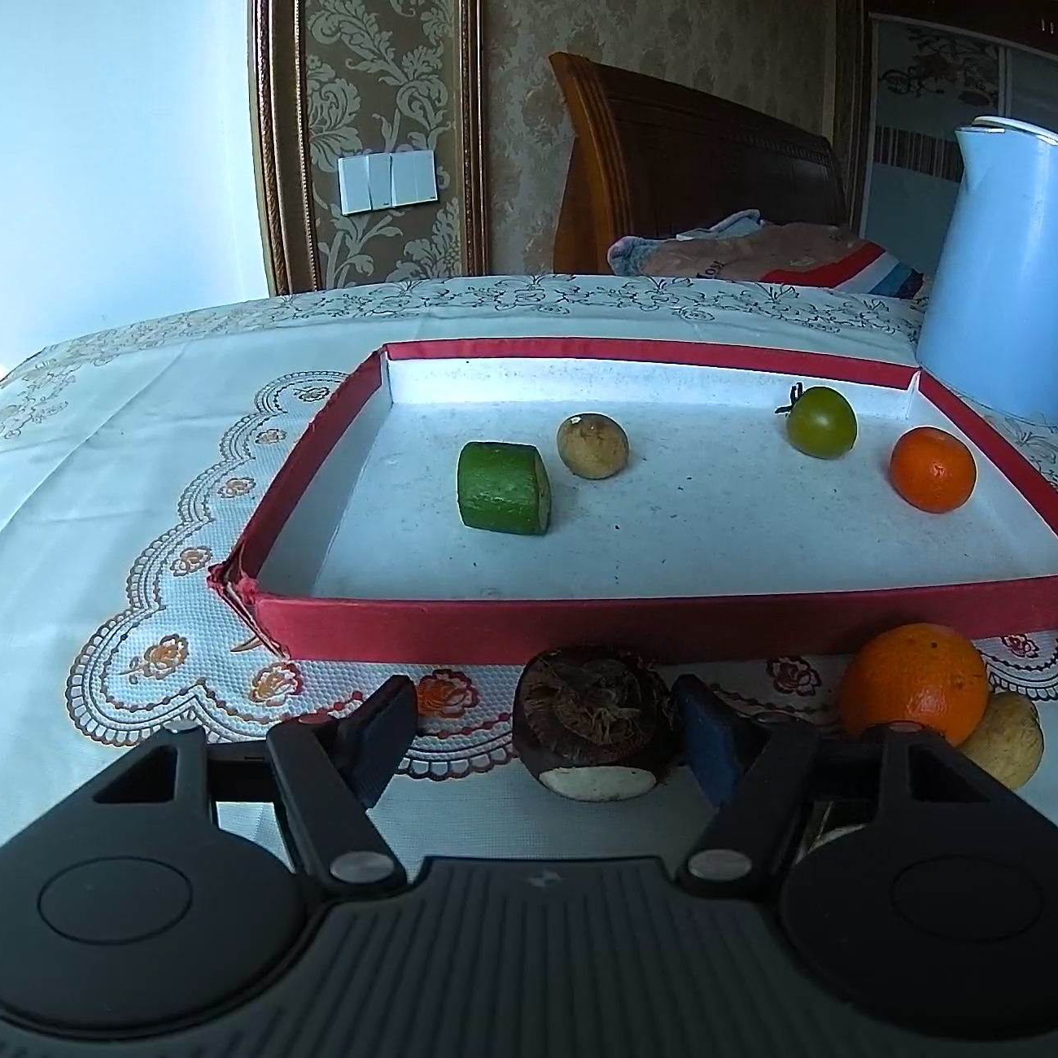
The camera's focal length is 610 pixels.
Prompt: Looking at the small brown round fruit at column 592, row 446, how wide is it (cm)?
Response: 2.9 centimetres

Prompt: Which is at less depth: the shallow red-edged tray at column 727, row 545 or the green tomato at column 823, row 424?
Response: the shallow red-edged tray

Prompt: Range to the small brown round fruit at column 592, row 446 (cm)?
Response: 24.6 centimetres

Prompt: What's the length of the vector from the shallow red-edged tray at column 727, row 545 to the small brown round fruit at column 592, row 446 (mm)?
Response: 68 millimetres

